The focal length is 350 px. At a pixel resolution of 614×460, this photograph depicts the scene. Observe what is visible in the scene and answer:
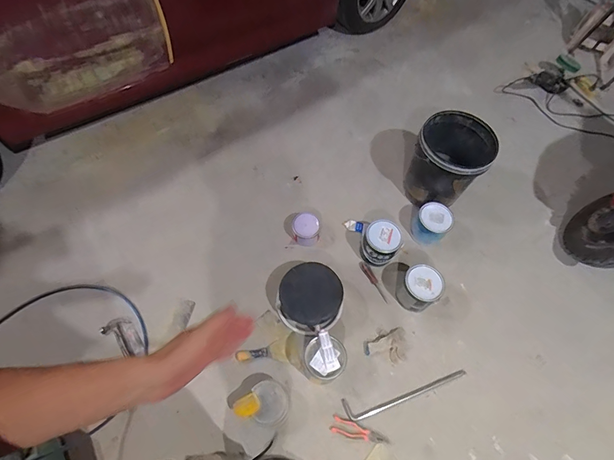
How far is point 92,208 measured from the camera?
5.384 feet

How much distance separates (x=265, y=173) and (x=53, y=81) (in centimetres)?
89.0

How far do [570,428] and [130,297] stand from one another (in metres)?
1.753

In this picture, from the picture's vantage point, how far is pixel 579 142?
187.1cm

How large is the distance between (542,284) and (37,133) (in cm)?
220.9

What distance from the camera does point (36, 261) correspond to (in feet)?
4.571

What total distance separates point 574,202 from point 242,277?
164.9cm

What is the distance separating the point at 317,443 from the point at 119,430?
68.9cm

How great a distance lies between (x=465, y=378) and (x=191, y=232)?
130.1 cm

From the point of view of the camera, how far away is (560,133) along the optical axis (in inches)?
74.46

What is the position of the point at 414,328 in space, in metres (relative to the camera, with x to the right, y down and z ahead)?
(0.435, 0.398, 1.403)

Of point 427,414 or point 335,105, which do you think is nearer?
point 427,414

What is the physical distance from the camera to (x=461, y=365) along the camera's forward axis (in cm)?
133.2

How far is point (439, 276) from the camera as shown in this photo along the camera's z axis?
4.412ft

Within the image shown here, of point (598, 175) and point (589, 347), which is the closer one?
point (589, 347)

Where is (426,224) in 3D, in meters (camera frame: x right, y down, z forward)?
(0.512, -0.024, 1.488)

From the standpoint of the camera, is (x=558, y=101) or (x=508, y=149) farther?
(x=558, y=101)

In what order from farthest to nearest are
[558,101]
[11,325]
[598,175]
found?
[558,101]
[598,175]
[11,325]

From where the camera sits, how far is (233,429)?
1186mm

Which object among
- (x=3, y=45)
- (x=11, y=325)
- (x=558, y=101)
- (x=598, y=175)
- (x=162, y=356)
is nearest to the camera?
(x=162, y=356)

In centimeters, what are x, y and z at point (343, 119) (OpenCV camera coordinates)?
(19.7, -59.6, 185.8)

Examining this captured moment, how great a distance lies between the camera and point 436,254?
1.532 metres

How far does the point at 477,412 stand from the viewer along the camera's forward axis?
4.100 ft
